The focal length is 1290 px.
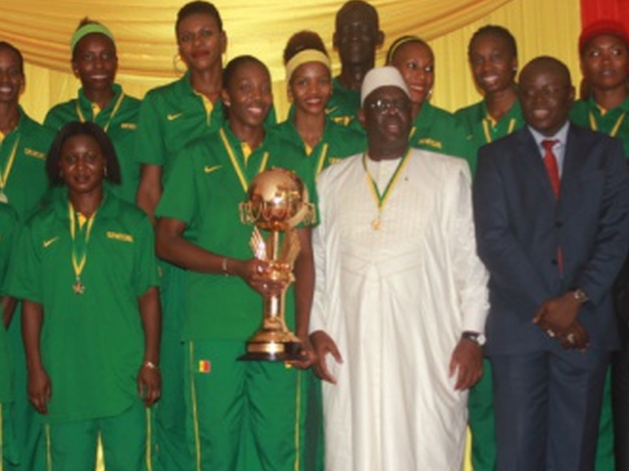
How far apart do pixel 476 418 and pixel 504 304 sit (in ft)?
3.68

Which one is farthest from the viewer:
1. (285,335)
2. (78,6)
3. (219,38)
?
(78,6)

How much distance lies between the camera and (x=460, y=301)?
536cm

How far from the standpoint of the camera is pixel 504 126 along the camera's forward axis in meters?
6.56

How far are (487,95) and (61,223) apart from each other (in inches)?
92.6

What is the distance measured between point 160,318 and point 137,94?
3734mm

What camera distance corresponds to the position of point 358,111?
6.50 m

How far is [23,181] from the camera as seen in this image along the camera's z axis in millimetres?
6452

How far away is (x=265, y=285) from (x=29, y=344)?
109 cm

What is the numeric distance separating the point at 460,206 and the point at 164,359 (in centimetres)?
170

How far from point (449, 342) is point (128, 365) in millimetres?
1350

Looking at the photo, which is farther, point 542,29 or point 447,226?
point 542,29

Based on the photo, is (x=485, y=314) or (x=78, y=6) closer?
(x=485, y=314)

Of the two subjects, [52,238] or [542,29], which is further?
[542,29]

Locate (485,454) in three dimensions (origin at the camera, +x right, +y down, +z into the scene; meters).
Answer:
(0.83, 1.06, 6.24)

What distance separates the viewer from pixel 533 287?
524 centimetres

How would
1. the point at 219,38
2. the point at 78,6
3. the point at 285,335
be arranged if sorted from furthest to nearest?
1. the point at 78,6
2. the point at 219,38
3. the point at 285,335

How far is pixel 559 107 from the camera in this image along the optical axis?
546 centimetres

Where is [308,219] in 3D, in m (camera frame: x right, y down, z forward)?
(-0.02, -0.07, 5.48)

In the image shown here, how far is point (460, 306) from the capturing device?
17.6 feet

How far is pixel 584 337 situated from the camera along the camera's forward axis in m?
5.19

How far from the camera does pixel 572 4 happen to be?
9063 mm

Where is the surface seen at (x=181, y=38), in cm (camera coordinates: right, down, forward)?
(-65, -96, 633)
